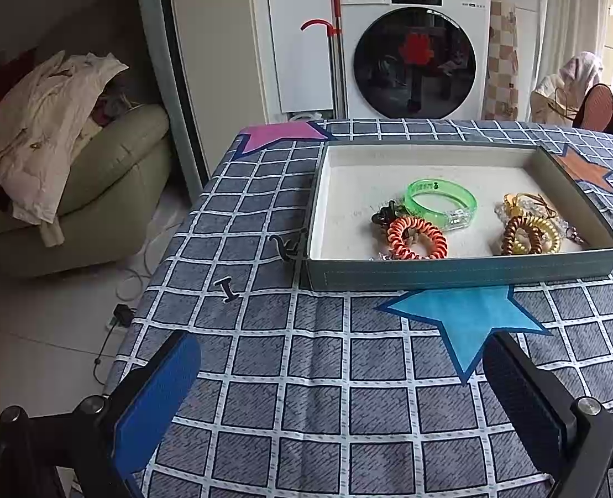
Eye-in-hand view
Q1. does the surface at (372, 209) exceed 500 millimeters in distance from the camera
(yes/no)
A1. No.

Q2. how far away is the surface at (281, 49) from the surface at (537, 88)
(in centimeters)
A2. 96.6 centimeters.

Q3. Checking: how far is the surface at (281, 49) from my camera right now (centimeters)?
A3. 118.2 centimeters.

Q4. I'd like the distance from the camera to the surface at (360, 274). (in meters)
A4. 0.257 meters.

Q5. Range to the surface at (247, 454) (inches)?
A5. 7.3 inches.

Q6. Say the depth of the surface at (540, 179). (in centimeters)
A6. 35.7 centimeters.

